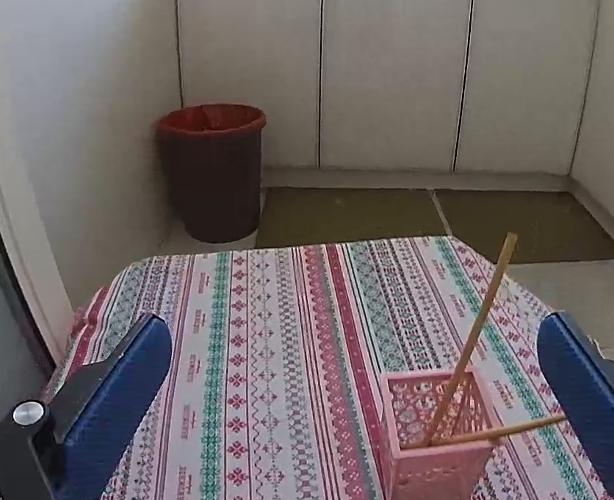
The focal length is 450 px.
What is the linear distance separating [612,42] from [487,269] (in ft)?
2.946

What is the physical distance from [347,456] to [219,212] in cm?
82.2

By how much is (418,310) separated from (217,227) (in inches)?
28.14

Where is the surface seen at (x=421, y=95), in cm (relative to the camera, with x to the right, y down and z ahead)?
(31.4, -42.6, 117.6)

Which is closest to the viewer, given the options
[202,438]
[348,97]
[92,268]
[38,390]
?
[202,438]

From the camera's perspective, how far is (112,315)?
526 millimetres

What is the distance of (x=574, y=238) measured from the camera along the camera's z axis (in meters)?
1.114

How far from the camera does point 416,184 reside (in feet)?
4.415

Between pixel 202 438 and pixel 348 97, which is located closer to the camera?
pixel 202 438

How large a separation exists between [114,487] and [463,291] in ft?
1.513

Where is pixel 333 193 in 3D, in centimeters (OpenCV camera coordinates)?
(8.0, -16.7, 134.4)

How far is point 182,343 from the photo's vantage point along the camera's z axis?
0.497 meters

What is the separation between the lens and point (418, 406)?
340 mm

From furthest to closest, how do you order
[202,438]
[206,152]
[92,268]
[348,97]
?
[348,97] → [206,152] → [92,268] → [202,438]

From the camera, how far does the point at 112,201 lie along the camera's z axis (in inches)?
33.19

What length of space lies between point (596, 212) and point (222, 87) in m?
1.168

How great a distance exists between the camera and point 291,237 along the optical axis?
1.171m

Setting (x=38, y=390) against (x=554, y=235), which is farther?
(x=554, y=235)

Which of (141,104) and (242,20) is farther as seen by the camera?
(242,20)

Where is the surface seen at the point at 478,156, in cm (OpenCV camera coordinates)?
(51.4, -27.4, 127.4)

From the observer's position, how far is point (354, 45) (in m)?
1.108

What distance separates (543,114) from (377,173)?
54.2 centimetres

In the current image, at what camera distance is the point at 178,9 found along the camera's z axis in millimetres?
1072
